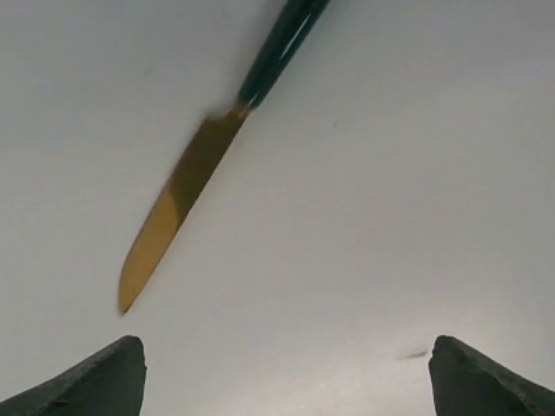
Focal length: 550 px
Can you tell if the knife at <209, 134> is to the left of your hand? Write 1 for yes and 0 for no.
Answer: 1
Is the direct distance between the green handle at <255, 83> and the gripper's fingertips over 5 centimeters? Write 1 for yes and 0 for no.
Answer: 1
